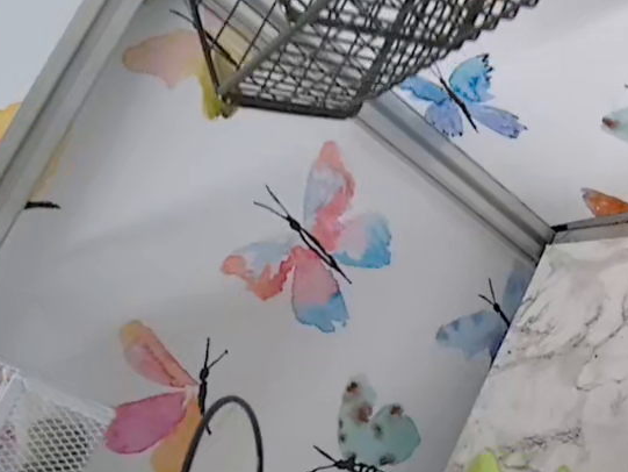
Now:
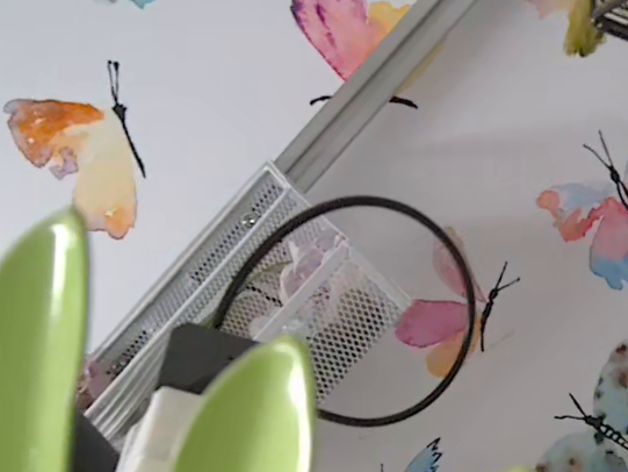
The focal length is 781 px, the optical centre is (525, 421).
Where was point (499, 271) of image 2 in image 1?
[203, 349]
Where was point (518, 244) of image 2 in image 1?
[215, 317]
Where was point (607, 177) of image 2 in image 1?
[287, 228]
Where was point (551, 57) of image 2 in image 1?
[194, 124]
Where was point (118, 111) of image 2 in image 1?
out of view
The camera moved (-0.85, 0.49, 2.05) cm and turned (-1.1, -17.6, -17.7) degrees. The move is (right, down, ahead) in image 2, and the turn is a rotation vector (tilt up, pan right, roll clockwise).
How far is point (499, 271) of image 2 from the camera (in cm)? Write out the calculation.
Same point in image 1: (203, 349)
Lens distortion: small, but non-square pixels can throw off triangulation
Estimated depth ≈ 67.0 cm
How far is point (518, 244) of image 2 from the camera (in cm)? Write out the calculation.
Same point in image 1: (215, 317)
Lens distortion: small, but non-square pixels can throw off triangulation
Estimated depth ≈ 66.7 cm
